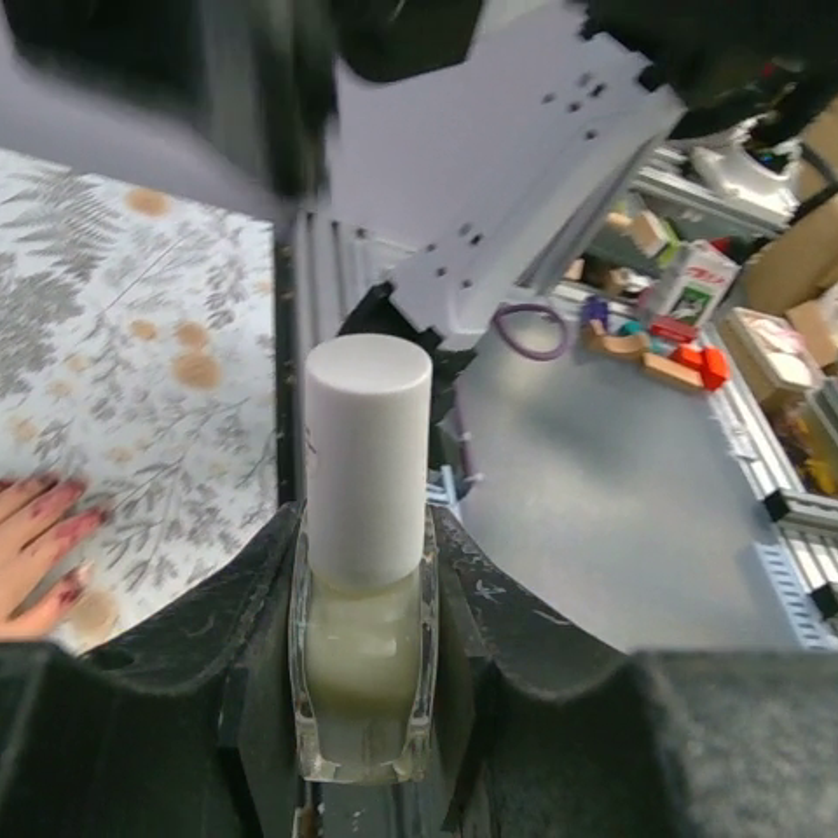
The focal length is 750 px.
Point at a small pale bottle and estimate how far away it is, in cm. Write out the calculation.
Location: (362, 650)
Edge pixels: (364, 336), (364, 783)
Size in pixels = 783 - 336 = 447 px
Real size ≈ 6.1 cm
Depth = focal length · real size / size in pixels = 750 · 6.1 / 447 = 10.2 cm
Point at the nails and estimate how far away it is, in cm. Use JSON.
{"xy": [74, 491], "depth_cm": 47.0}
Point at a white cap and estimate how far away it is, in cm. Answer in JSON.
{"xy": [369, 458], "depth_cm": 9.0}
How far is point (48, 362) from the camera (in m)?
0.549
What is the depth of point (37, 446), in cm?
50.0
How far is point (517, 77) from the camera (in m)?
0.717
